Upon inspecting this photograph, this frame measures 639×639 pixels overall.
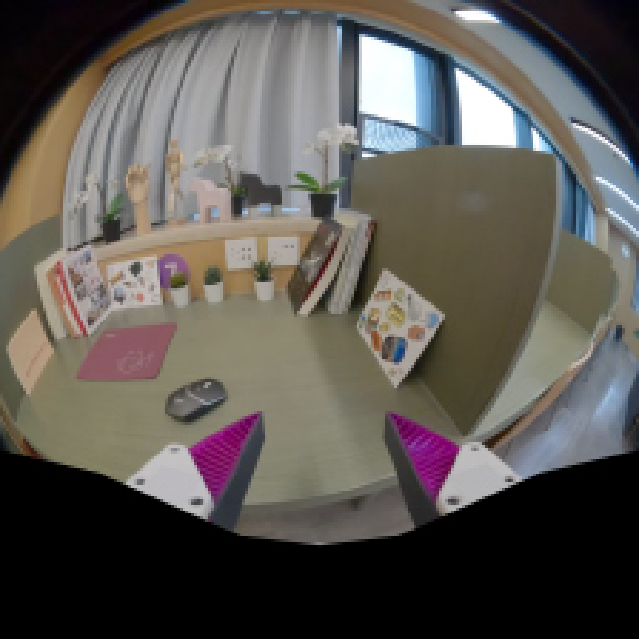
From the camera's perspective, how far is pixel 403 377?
42.8cm

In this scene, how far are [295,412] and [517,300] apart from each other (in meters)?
0.340

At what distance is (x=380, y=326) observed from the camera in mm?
493

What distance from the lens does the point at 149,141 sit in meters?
0.618

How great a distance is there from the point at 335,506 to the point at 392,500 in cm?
24.5

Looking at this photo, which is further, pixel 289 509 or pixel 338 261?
pixel 338 261

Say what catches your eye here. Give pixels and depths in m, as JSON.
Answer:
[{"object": "bench", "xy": [286, 386], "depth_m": 0.409}, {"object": "pink mat", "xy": [129, 355], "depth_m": 0.435}, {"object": "tall green panel", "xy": [457, 243], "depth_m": 0.305}]

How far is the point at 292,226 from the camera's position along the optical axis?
0.677m

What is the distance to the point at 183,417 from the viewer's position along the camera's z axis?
31.0 centimetres

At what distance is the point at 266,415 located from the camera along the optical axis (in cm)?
35.3

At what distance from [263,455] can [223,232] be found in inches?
22.75

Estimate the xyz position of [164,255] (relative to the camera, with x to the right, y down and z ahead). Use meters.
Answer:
(-0.460, -0.187, 0.615)

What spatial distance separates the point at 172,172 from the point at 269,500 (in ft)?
3.062

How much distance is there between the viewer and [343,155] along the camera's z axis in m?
1.032

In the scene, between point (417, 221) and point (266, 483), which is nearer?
point (266, 483)

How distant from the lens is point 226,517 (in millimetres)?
67

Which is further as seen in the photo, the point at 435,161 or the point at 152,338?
the point at 152,338

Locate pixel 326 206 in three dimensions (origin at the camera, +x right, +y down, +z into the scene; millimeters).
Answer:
(20, -335, 697)
